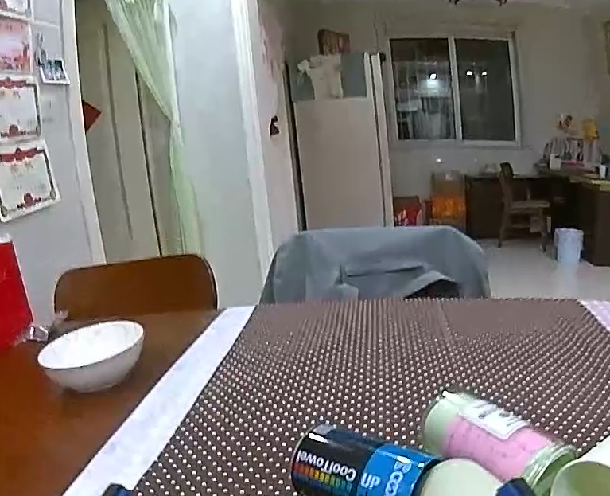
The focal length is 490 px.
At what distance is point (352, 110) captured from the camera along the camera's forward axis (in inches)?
153.99

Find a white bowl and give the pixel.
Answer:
(91, 354)

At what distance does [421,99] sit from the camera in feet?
16.349

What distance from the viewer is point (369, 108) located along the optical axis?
3.894 meters

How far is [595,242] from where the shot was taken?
11.764 feet

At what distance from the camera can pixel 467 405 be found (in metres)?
0.393

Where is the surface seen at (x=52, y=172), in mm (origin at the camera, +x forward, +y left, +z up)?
(1389, 783, 272)

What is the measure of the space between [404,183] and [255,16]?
3.003 m

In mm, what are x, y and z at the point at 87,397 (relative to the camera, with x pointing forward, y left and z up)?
(613, 305, -196)

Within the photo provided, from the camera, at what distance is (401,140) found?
5101 mm

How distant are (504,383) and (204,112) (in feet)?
7.308

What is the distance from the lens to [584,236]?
3760 millimetres

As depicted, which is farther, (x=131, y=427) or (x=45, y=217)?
(x=45, y=217)

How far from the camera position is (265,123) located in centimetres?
265.8

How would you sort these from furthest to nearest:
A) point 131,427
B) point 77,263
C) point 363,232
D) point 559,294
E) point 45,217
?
point 559,294, point 77,263, point 45,217, point 363,232, point 131,427

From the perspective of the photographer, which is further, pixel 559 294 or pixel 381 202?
pixel 381 202

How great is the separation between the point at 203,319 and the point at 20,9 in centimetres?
116.7

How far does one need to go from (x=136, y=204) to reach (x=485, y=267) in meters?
1.896
